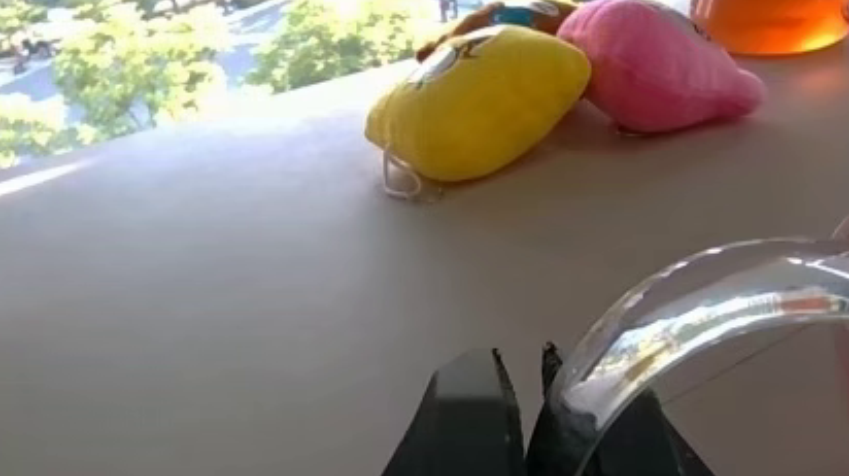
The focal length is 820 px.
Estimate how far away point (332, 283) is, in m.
0.344
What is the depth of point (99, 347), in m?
0.324
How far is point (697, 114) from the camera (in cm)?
42.1
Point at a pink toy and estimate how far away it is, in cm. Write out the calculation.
Position in the image: (660, 77)
Edges: (577, 8), (709, 120)
Size in the image = √((709 - 577)² + (120 - 8)²) = 173 px
Real size ≈ 9.0 cm
Distance = focal length · real size / size in the image = 820 · 9.0 / 173 = 42.7 cm
